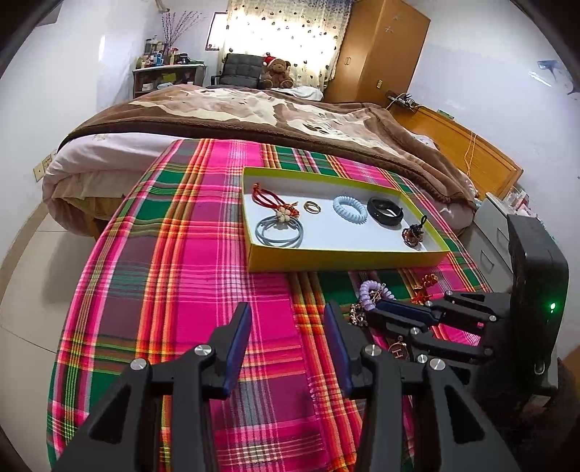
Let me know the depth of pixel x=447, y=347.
109 mm
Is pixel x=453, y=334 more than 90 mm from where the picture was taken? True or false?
True
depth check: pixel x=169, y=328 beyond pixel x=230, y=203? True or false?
False
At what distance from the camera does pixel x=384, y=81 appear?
1524 mm
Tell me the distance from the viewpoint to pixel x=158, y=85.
1538 mm
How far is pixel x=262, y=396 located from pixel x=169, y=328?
83 mm
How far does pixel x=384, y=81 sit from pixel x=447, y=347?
2339 mm
